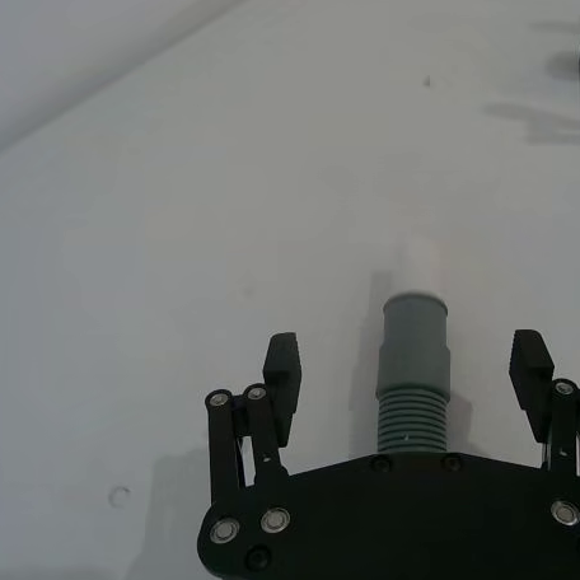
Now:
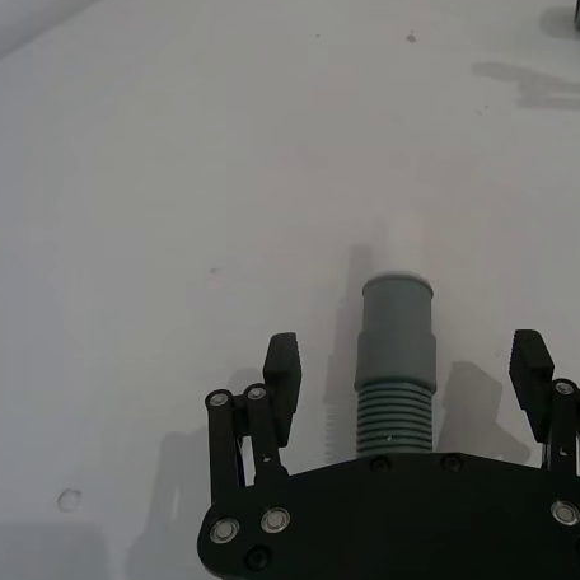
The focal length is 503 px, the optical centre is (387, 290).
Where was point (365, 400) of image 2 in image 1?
[384, 405]
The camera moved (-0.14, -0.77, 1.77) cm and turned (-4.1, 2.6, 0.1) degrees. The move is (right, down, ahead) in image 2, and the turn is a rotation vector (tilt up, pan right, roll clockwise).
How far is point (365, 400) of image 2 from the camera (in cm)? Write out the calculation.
Same point in image 1: (384, 405)
Lens distortion: small
Corrected for the turn = (384, 405) rotated by (4.1, -2.6, -0.1) degrees = (362, 368)
Parallax in y = 368 - 400 = -32 px
Pixels from centre = 368 - 290 = 78 px
Depth = (focal length × move down - pixels from centre × move ahead) / parallax = (503 × (-0.77) - 78 × 1.77) / (-32) = (-387.31 - 138.06) / (-32) = -525.37 / (-32) = 16.4 cm
